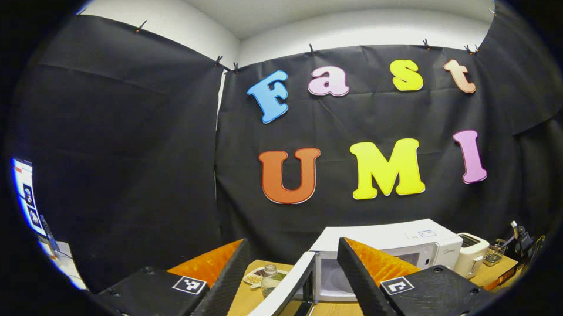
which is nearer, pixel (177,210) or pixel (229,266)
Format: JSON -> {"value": "pixel (229,266)"}
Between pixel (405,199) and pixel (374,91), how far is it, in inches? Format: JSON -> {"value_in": 24.4}
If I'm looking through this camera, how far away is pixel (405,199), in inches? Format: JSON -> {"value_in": 26.3}
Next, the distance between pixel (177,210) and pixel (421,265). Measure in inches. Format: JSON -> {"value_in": 36.0}
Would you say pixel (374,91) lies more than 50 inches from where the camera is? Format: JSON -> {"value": false}
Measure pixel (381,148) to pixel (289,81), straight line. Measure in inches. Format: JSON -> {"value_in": 25.7}
